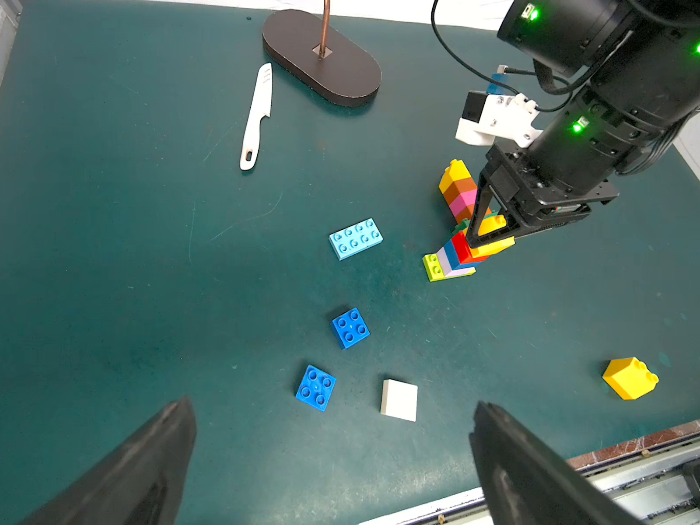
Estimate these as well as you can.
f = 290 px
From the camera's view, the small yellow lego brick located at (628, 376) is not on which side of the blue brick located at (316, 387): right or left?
left
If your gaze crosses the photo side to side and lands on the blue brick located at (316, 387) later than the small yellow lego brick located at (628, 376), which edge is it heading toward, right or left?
left
